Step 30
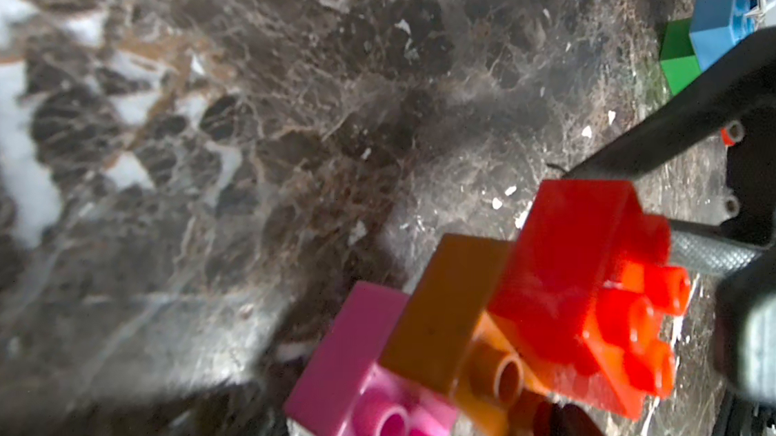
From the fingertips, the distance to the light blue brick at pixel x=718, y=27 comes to 25.3 centimeters.
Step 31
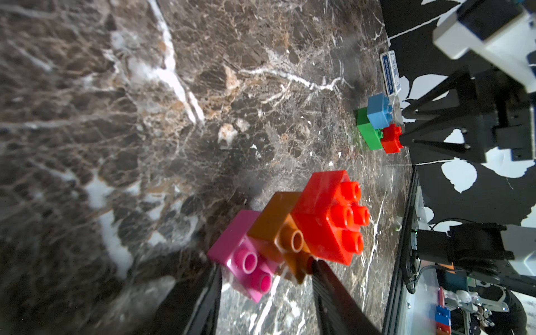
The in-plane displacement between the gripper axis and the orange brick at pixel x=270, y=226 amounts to 0.3 centimeters right and 2.1 centimeters up.
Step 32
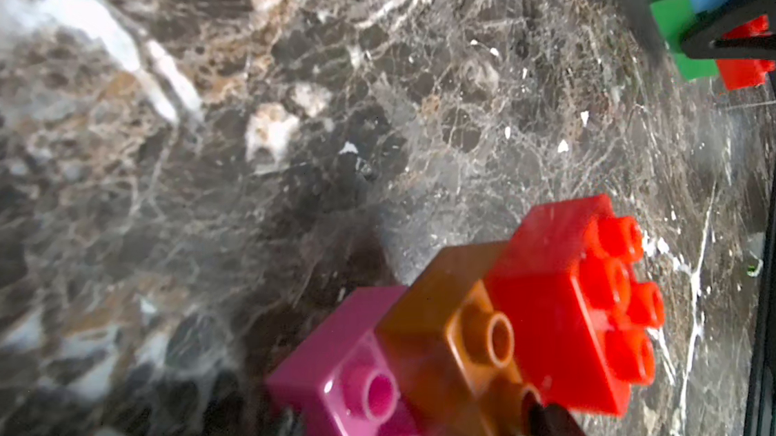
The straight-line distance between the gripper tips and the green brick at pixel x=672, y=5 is 25.2 centimeters.
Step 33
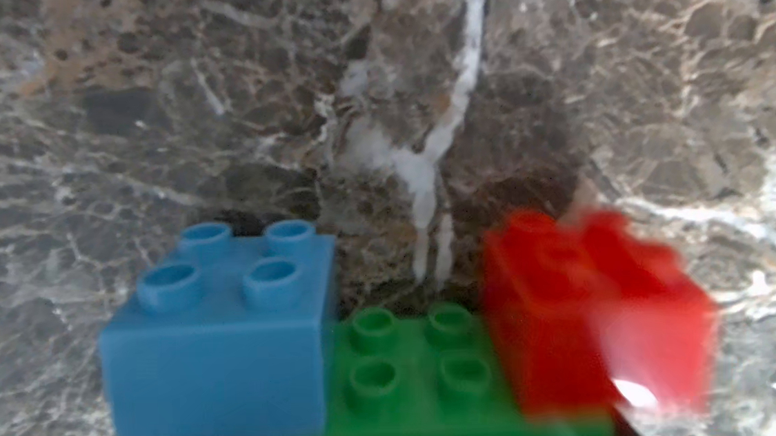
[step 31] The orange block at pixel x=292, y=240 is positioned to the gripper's right.
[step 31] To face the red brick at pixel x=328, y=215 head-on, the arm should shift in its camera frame up.
